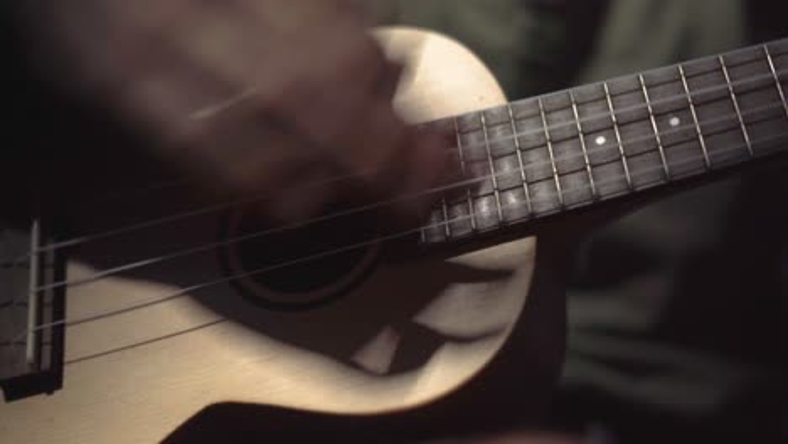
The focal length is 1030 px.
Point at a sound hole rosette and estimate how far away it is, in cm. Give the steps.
Pixel: (295, 261)
Edges: (219, 261), (378, 256)
Apparent span = sqrt((378 - 219)^2 + (261 - 256)^2) = 159 px
Physical span: about 5.6 cm
Depth = focal length * physical span / apparent span = 1030 * 5.6 / 159 = 36.3 cm
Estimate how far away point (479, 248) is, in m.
0.359
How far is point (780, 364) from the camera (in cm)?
39.4
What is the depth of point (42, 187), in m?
0.393
